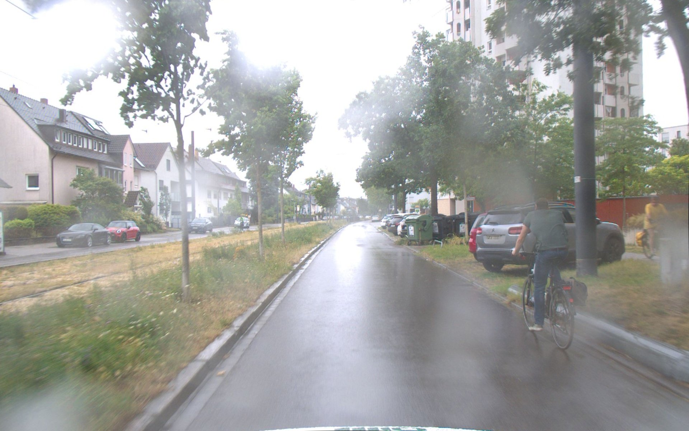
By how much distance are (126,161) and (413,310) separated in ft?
190

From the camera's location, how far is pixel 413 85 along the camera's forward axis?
27.9 meters

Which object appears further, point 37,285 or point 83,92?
point 37,285

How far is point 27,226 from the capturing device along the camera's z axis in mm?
35622

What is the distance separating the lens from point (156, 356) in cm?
516

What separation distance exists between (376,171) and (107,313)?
48.4 m

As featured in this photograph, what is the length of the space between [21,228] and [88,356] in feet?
118

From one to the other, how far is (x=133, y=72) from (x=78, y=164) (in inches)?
1919

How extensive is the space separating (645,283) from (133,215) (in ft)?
167

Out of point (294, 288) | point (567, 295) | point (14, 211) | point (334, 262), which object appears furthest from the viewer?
point (14, 211)

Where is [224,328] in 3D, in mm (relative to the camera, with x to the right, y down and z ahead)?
(-1552, 1375, 7157)

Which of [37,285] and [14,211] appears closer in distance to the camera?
[37,285]

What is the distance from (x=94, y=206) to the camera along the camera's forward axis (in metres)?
47.6

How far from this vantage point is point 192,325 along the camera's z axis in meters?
6.92

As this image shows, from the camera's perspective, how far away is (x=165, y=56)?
877 cm

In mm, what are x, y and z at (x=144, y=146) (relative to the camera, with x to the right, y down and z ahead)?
(-27474, -8351, 77555)

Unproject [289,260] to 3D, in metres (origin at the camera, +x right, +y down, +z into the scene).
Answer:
(-1.77, 1.34, 16.74)

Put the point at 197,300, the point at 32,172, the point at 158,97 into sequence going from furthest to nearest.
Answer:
the point at 32,172
the point at 197,300
the point at 158,97

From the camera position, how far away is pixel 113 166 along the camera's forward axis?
194 ft

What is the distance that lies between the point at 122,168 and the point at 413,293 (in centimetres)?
5527

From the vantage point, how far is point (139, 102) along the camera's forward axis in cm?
819

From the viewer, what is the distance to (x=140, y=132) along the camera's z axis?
329 inches

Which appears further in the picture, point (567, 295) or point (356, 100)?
point (356, 100)
